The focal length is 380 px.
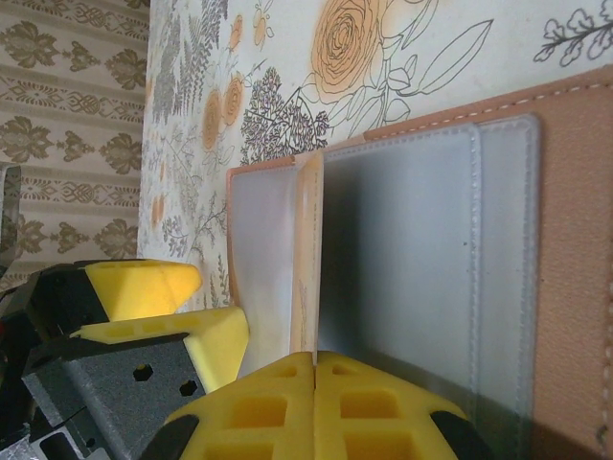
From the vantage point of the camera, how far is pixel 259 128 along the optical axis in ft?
0.577

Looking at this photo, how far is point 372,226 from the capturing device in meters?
0.100

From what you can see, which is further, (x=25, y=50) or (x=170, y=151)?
(x=25, y=50)

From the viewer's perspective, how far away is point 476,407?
0.074 metres

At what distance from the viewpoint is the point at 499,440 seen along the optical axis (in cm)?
7.0

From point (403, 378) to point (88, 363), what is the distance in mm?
94

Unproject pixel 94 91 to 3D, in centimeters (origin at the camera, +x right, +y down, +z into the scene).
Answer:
(-34.3, -22.0, 59.1)

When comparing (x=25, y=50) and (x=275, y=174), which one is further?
(x=25, y=50)

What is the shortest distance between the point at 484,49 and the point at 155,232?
39.9 cm

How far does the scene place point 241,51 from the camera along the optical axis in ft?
0.663

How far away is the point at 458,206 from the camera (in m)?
0.078

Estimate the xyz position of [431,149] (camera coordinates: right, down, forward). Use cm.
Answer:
(2.8, -1.8, 8.5)

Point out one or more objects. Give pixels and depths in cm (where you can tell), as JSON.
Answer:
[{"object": "credit card", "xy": [306, 259]}, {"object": "card holder", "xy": [575, 240], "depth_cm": 6.0}]

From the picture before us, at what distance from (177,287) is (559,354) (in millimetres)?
208

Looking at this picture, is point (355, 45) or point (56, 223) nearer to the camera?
point (355, 45)

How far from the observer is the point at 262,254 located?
0.153m

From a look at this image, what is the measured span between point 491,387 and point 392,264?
34 millimetres

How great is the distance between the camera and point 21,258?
536 mm
